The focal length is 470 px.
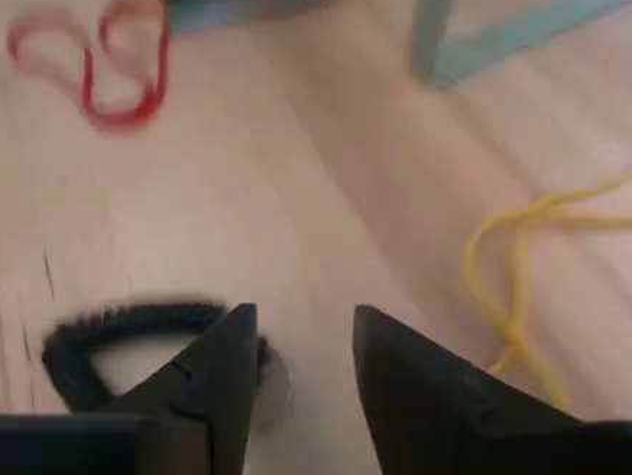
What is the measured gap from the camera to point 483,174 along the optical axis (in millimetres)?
147

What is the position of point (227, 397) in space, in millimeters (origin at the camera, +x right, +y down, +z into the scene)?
(-14, 24, 70)

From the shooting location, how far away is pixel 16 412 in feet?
0.369

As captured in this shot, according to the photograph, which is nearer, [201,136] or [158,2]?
[201,136]

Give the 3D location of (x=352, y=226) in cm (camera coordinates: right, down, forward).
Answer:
(1.0, -0.3, 13.9)

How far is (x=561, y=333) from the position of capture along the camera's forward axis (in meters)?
0.124

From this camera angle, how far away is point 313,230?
13.8 cm

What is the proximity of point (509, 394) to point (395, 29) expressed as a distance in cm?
14.8

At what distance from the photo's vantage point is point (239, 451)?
0.276ft

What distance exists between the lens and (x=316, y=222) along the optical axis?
13.9cm

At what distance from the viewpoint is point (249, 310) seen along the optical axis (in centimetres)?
10.0

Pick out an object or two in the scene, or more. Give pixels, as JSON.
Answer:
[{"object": "black coil band", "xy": [123, 333]}]

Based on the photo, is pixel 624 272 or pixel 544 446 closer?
pixel 544 446

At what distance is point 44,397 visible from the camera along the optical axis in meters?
0.114

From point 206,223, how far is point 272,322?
0.037 meters

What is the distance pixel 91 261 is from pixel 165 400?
0.087 m

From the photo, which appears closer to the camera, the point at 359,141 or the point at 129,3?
the point at 359,141

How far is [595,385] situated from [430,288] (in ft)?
0.144
